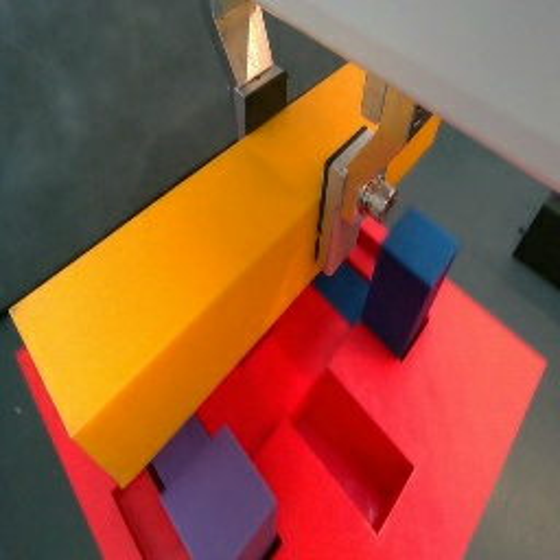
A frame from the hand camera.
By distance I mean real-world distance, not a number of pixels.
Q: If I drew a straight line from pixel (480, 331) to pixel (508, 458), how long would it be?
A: 7.4 cm.
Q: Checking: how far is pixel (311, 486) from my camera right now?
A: 17.3 cm.
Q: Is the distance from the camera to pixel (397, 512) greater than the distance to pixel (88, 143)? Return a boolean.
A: False
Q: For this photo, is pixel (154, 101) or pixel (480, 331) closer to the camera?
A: Pixel (480, 331).
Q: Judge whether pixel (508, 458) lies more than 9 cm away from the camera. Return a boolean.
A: True
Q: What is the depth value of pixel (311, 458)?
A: 18.0 cm.
